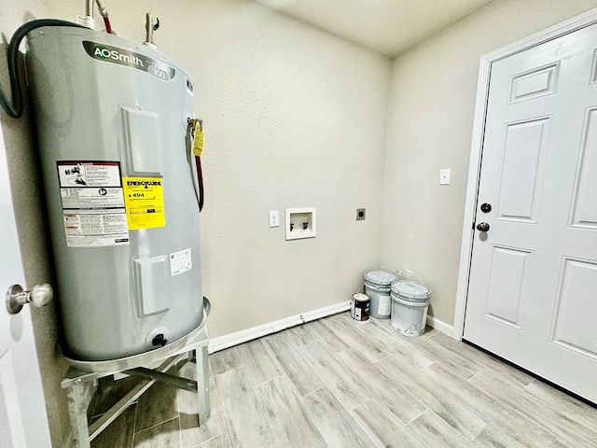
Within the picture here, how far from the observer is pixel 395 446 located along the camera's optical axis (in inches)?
42.5

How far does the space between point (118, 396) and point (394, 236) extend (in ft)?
7.72

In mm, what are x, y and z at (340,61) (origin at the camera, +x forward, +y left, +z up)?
(1958, -351, 1347)

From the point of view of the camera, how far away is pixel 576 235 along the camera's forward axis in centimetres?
130

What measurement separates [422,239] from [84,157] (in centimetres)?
225

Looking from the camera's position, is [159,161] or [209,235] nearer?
[159,161]

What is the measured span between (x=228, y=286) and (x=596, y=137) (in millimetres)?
2287

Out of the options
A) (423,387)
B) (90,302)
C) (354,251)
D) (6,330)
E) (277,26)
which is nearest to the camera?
(6,330)

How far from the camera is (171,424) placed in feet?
3.88

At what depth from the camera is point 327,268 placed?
7.07 feet

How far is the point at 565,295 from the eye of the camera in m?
1.35

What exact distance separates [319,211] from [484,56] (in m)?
1.54

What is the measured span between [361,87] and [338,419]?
2.41 metres

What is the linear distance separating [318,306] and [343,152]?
1.40 metres

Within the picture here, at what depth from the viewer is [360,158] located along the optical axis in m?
2.20

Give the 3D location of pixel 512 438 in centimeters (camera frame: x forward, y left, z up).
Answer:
(112, -101, -101)

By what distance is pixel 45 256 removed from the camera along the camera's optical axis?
0.94 metres

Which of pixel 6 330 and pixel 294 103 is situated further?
pixel 294 103

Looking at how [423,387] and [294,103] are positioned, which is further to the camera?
[294,103]

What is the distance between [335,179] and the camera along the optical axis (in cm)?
208

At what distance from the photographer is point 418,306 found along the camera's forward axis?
1871 millimetres

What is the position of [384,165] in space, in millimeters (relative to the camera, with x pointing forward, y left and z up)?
(2357, -859, 581)

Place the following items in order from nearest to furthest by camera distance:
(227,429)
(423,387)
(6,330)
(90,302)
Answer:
(6,330) < (90,302) < (227,429) < (423,387)
